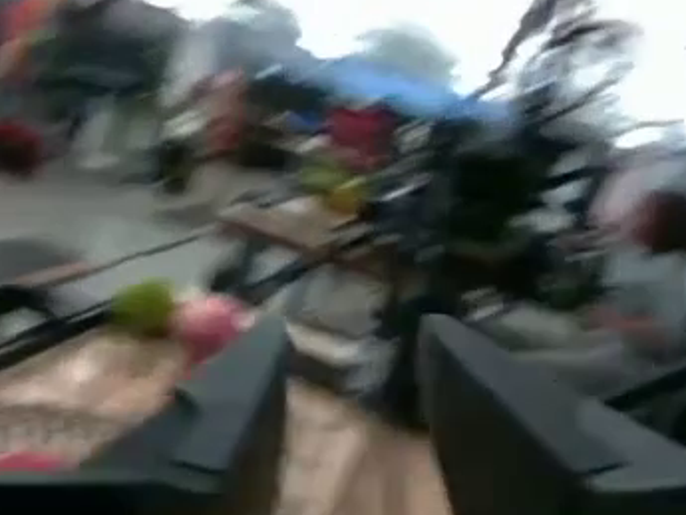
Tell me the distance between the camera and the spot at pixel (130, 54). 5.05 meters.
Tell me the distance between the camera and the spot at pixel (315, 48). 5.08 meters.
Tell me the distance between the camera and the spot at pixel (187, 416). 0.07 meters.
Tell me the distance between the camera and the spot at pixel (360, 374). 0.80 meters.
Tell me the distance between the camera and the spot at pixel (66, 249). 3.51 meters.
